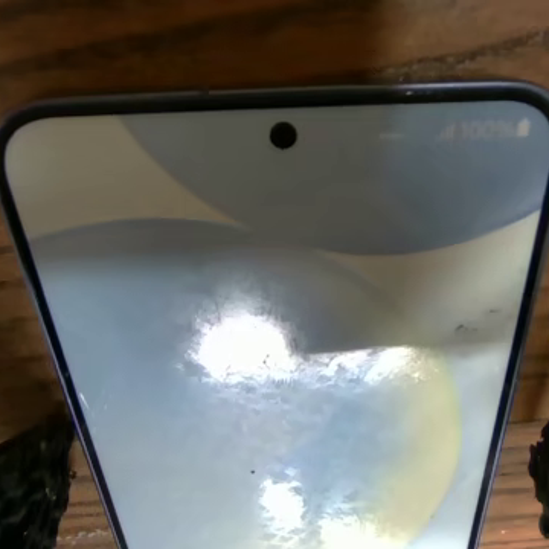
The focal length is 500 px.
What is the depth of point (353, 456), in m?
0.092
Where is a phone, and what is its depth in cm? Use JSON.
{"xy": [281, 238], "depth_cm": 7.2}
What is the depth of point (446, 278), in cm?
7.6
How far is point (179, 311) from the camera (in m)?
0.075
